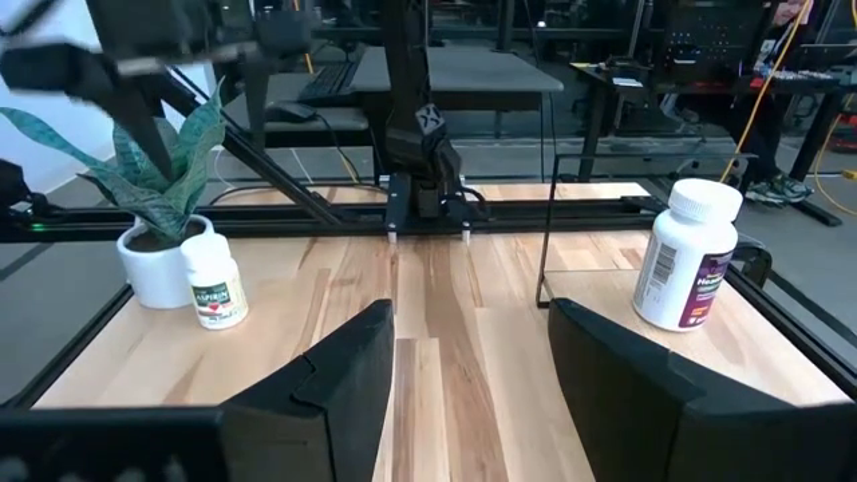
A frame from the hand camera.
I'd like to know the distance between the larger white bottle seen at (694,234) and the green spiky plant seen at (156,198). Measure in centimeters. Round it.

Best guess: 50cm.

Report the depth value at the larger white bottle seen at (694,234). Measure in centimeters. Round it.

That's 35cm.

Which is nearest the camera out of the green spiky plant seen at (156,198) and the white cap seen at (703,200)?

The nearer one is the white cap.

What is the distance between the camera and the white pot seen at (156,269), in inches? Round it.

About 18in.

